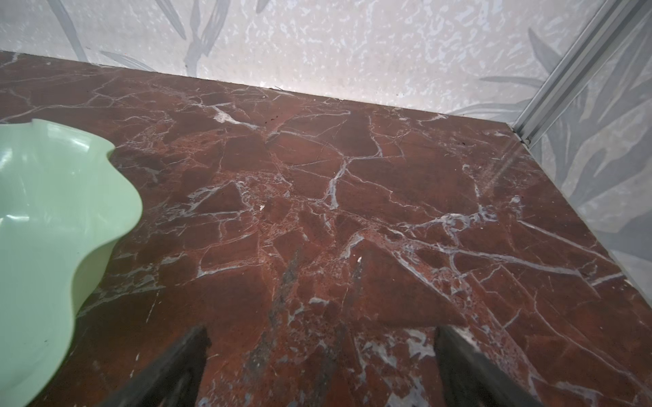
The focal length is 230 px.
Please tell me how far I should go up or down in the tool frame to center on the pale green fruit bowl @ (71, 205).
0.008 m up
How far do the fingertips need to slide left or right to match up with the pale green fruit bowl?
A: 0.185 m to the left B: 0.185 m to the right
A
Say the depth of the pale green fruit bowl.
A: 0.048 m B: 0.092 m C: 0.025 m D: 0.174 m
D
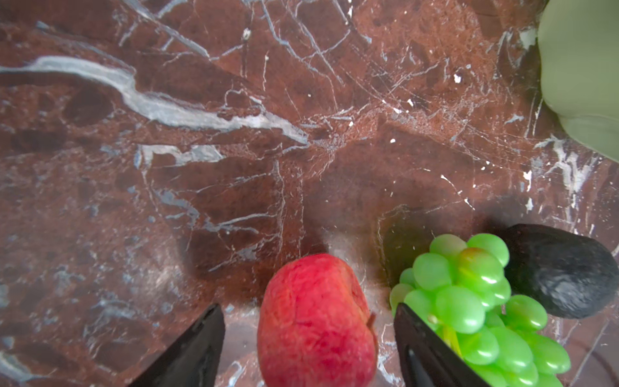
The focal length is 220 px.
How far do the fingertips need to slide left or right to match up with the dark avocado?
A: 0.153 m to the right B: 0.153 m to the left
A
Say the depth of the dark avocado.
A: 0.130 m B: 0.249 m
A
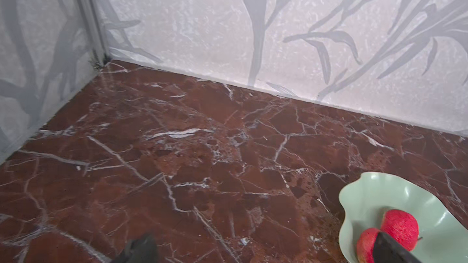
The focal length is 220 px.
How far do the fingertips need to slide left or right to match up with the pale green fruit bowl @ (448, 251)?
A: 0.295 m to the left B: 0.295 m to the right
B
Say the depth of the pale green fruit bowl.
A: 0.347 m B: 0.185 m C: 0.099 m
A
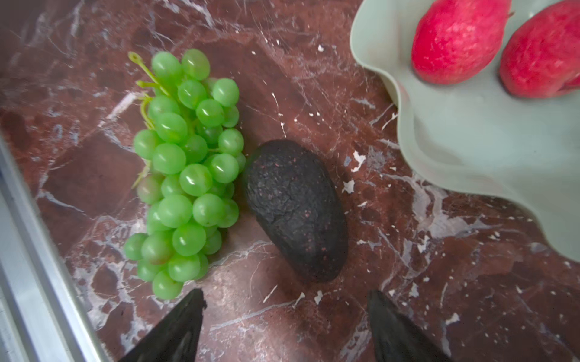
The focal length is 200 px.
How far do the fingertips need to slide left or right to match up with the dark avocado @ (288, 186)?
0.005 m to the right
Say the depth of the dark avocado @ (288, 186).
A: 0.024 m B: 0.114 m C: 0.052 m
B
